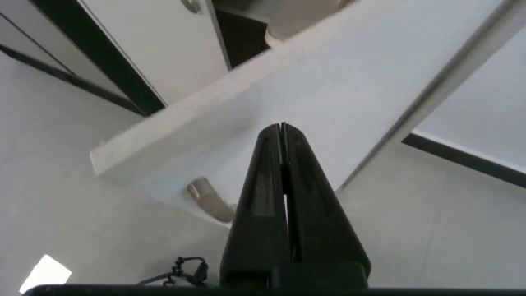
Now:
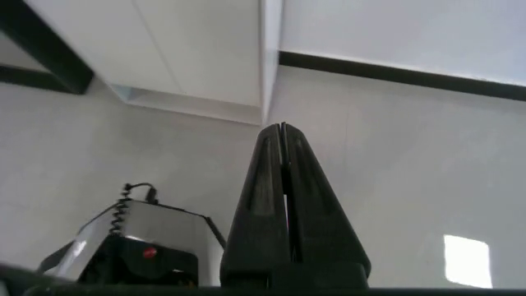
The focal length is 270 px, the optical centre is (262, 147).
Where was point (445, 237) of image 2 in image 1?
out of view
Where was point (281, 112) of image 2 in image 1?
[364, 188]
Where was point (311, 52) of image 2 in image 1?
[419, 130]
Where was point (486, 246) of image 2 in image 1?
out of view
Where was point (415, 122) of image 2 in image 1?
out of view
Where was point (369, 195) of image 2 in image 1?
out of view
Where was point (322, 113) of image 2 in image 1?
[414, 201]
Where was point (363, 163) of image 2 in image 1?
[457, 279]
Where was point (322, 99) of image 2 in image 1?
[418, 183]
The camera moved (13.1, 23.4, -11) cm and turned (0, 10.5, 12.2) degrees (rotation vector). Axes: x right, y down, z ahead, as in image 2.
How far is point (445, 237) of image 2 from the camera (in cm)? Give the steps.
Same point in image 1: out of view, so can't triangulate
Estimated depth ≈ 93.8 cm
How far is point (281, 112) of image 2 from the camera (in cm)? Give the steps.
Same point in image 1: (364, 188)
Lens distortion: small
Corrected for the turn = (364, 188) rotated by (0, -10.5, -12.2) degrees = (317, 170)
Shift in y = 170 − 112 = 58 px
Pixels from centre = 170 − 147 = 23 px
Depth = (focal length × move down − pixels from centre × move ahead) / shift = (270 × 23.4 − 23 × (-11)) / 58 = (6318 − (-253)) / 58 = 6571 / 58 = 113.3 cm
